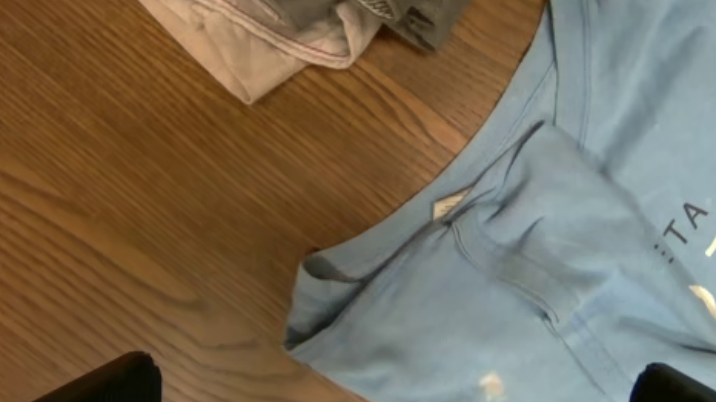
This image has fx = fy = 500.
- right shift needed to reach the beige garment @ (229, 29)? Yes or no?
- No
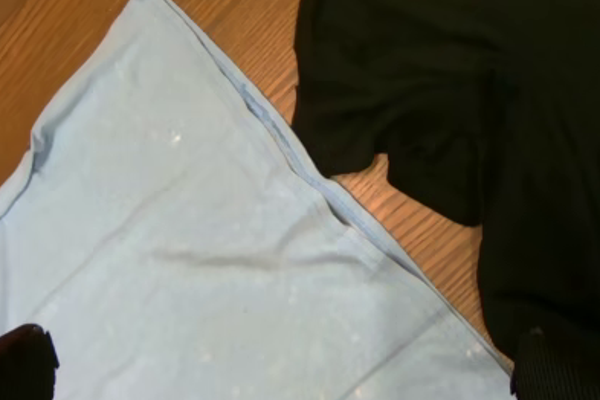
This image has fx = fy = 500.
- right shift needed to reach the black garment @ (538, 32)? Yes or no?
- Yes
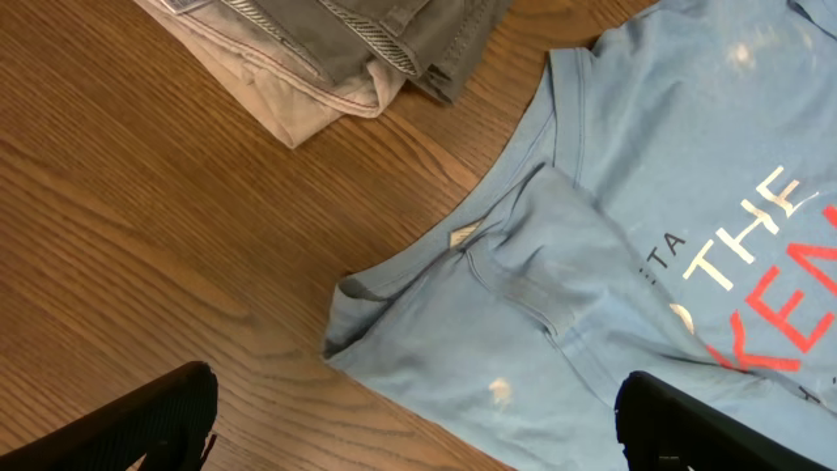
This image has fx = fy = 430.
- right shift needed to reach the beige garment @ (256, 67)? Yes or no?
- No
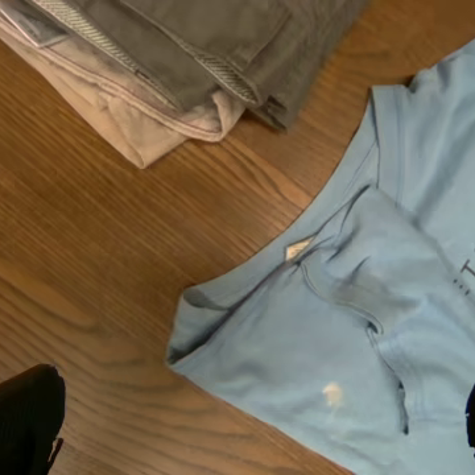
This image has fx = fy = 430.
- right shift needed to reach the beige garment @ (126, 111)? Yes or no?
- No
